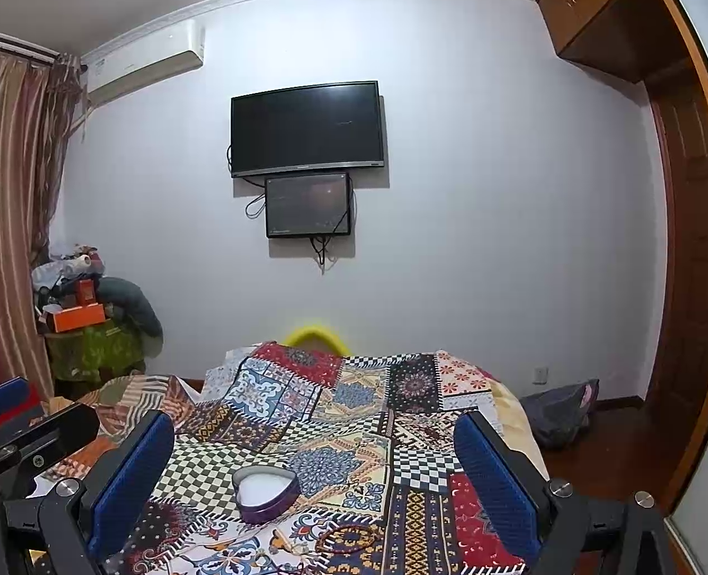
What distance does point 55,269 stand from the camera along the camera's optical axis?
144.4cm

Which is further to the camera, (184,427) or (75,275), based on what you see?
(75,275)

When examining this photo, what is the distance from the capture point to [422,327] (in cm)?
164.7

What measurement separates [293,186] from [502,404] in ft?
4.097

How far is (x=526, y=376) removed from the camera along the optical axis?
163.9 centimetres

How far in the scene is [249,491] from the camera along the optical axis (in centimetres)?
42.2

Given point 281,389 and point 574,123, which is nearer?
point 281,389

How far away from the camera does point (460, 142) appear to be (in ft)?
4.958

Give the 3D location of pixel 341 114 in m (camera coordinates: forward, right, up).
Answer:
(1.472, -0.036, 0.809)

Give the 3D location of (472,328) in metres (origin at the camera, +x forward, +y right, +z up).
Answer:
(1.630, 0.588, -0.192)

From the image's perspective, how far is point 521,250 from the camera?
1557 millimetres

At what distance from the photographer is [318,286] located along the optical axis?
1659mm

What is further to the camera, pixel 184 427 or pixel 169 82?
pixel 169 82

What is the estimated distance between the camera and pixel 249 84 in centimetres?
153.7

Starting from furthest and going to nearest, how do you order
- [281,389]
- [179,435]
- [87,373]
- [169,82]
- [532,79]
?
1. [169,82]
2. [532,79]
3. [87,373]
4. [281,389]
5. [179,435]

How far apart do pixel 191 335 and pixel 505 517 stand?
1.926 metres

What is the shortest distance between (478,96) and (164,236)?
181.3 cm

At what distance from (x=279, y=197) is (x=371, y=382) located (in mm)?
982

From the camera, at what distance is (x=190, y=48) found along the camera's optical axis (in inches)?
54.75

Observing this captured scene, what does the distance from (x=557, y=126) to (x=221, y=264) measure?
193.3 centimetres

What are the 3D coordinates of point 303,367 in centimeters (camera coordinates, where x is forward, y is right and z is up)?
(95.2, -14.1, -22.5)

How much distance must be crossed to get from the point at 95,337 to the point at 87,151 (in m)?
1.299

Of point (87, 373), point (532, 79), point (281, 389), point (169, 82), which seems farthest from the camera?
point (169, 82)
